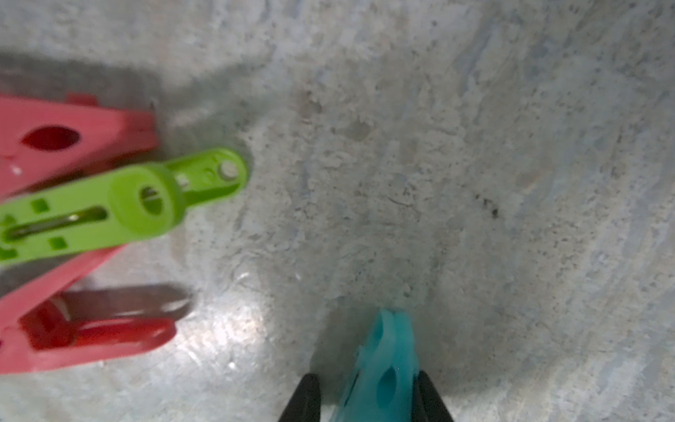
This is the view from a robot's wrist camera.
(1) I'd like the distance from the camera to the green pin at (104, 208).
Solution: Estimated at 0.065m.
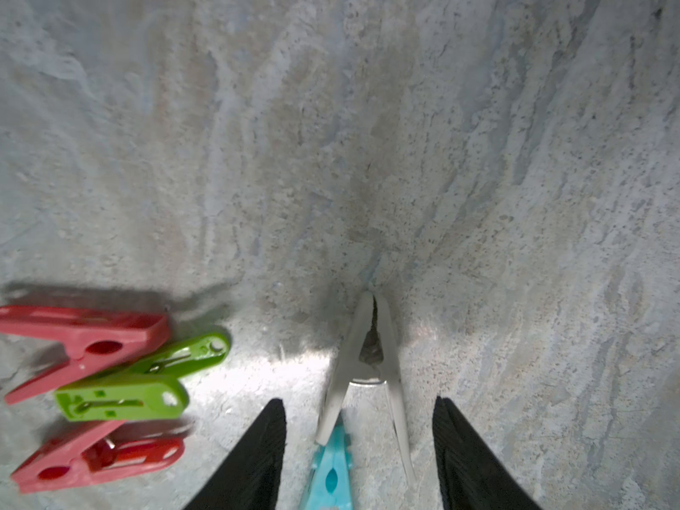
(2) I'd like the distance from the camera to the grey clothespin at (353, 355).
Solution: Estimated at 0.114m.
